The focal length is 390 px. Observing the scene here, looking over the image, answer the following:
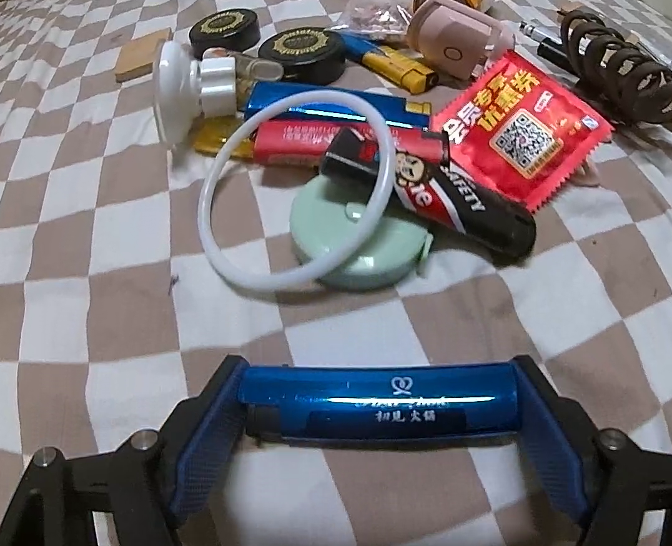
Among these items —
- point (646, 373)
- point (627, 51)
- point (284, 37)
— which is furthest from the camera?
point (284, 37)

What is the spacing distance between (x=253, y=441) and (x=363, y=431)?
0.034 metres

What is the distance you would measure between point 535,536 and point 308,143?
15.9 cm

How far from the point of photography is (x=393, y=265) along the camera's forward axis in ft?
0.403

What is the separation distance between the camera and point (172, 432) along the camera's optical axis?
0.076 metres

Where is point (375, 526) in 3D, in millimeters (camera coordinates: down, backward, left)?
(71, -91, -9)

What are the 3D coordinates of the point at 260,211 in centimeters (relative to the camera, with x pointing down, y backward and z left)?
(-2.4, -15.1, 3.0)

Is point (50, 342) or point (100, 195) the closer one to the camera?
point (50, 342)

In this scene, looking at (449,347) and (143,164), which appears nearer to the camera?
(449,347)

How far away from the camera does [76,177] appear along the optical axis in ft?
0.548

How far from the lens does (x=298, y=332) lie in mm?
122

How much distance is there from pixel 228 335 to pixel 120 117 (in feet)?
0.531

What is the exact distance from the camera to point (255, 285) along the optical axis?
5.10 inches

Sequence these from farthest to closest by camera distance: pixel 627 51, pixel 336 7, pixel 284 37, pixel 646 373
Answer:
pixel 336 7
pixel 284 37
pixel 627 51
pixel 646 373

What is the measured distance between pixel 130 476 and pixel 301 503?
52 millimetres

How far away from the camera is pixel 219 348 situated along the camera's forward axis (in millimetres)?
121

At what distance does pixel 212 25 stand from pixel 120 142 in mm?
105

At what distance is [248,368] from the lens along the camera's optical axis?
0.109 metres

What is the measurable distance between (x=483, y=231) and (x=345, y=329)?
0.189 ft

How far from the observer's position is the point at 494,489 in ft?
0.303

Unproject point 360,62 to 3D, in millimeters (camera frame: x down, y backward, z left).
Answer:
(-120, -196, -12)

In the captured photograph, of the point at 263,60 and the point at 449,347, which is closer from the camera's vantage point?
the point at 449,347

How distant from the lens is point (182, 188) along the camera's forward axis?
15.9cm
